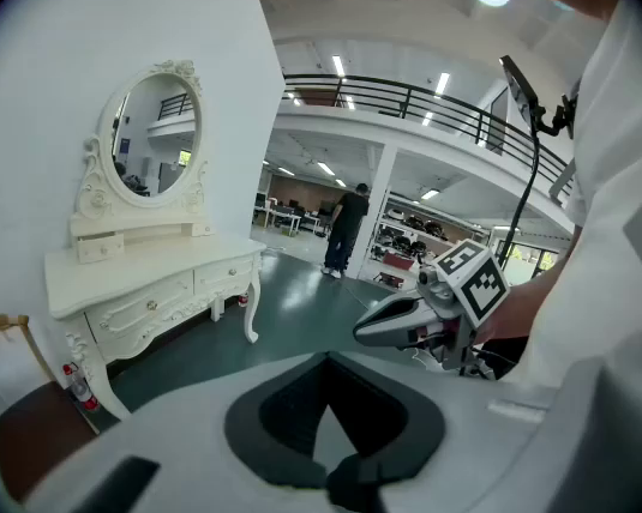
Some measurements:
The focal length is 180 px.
Point to a person. (Use NOT_FOUND if it's out of view.) (348, 228)
At which pixel can you see the dark green floor, and how far away, in m? (Use NOT_FOUND if it's out of view.) (286, 312), 1.69 m
Quick one: depth of the white dressing table at pixel (149, 278) (m)? Leave out the unit. (Use NOT_FOUND if it's out of view.) 0.42
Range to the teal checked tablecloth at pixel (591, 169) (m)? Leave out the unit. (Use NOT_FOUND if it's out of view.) NOT_FOUND
Need the farther of the spot at (202, 205) and the spot at (411, 125) from the camera. spot at (411, 125)
the spot at (304, 177) vs the spot at (189, 320), which is further away spot at (304, 177)
